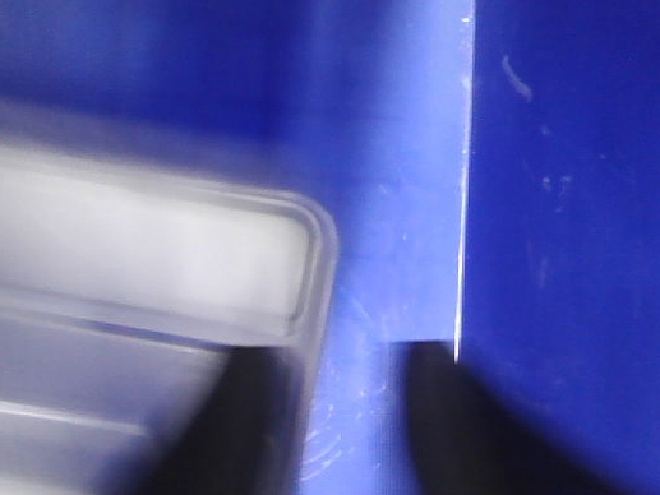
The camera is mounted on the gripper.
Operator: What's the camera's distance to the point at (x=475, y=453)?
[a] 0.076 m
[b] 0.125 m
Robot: [a] 0.076 m
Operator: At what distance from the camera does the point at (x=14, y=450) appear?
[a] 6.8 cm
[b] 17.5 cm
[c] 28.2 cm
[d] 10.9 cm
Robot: [b] 17.5 cm
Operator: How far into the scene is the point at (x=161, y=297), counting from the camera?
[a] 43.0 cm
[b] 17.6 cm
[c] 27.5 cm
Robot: [b] 17.6 cm
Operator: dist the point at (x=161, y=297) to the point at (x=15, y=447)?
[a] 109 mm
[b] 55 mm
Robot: [b] 55 mm
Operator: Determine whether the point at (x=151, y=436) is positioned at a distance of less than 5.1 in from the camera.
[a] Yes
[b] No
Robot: [b] No
